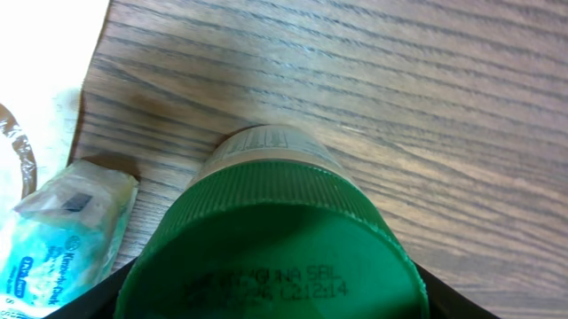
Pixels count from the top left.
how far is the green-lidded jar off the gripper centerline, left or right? Right by 7 mm
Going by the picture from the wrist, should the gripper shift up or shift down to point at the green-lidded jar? Up
